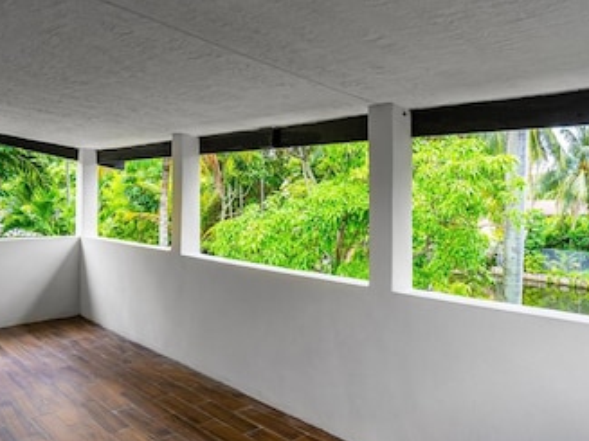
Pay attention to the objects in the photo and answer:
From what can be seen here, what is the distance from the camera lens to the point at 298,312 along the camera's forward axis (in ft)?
10.9

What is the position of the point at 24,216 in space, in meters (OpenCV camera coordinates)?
(-4.62, -0.07, 8.81)

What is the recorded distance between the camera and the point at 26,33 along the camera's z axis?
6.96 ft

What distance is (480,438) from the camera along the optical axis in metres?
2.41

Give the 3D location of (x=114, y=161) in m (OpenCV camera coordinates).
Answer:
(-1.98, -0.67, 5.62)

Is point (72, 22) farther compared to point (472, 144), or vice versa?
point (472, 144)

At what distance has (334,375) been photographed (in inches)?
122

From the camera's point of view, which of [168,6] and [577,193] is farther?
[577,193]

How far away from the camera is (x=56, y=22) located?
196cm

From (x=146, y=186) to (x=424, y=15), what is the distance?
27.5 feet

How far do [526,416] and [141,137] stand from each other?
392 centimetres

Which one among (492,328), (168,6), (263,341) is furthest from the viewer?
(263,341)

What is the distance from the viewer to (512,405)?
2.29 metres

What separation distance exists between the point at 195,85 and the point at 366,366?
1.86m

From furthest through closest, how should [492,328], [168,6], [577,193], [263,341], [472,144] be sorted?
1. [577,193]
2. [472,144]
3. [263,341]
4. [492,328]
5. [168,6]

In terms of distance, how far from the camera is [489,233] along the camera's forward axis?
20.1ft

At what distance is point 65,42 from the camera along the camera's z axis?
7.13 ft

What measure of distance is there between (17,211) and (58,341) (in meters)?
4.62

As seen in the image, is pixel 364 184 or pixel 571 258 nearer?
pixel 364 184

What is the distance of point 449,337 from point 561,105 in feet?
4.11

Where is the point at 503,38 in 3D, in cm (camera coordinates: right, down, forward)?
(72, -62, 165)

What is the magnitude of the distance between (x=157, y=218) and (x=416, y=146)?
5.43 m

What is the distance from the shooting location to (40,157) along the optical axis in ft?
28.6
